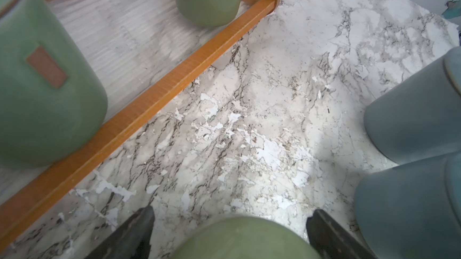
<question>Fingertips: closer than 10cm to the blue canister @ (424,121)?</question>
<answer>No</answer>
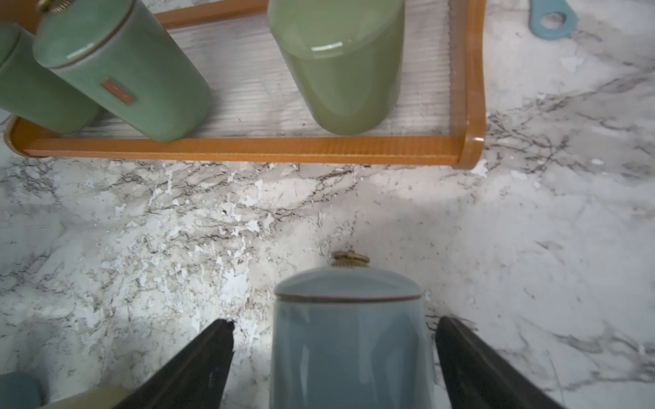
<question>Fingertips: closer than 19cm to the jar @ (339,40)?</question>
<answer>Yes</answer>
